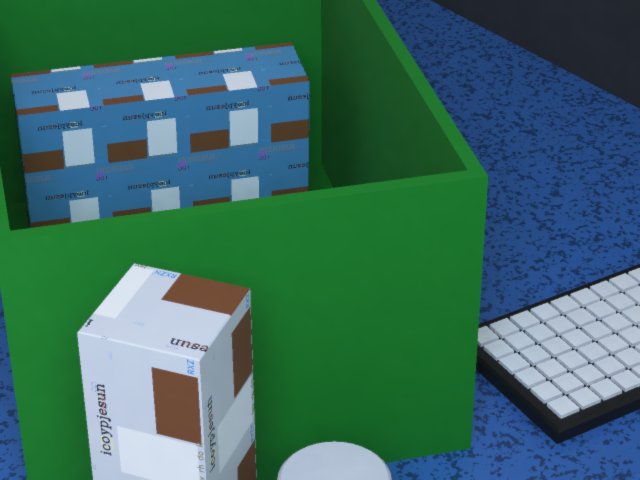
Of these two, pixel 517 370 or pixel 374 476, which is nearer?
pixel 374 476

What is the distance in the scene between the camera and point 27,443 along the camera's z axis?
1.015m

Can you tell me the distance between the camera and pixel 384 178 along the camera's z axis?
120.5 cm

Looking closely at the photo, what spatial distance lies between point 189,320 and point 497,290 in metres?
0.445

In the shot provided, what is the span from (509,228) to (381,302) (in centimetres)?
34.3

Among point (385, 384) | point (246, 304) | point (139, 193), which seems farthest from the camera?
point (139, 193)

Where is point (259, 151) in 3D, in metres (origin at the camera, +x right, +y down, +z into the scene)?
(-0.047, -0.069, 1.255)

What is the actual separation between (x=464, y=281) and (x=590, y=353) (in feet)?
0.608

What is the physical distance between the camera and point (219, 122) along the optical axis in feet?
4.035

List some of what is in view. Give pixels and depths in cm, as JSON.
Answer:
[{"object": "box", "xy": [162, 133], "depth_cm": 122.3}]

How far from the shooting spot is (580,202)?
1.373 m

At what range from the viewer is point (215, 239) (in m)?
0.965

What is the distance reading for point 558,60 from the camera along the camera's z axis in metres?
1.576

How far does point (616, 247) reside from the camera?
1316mm

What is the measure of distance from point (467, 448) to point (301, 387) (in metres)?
0.140

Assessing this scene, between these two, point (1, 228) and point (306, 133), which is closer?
point (1, 228)

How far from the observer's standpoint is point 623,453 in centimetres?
110.5

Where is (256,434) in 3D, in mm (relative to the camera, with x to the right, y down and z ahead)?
(-42, 128, 1056)
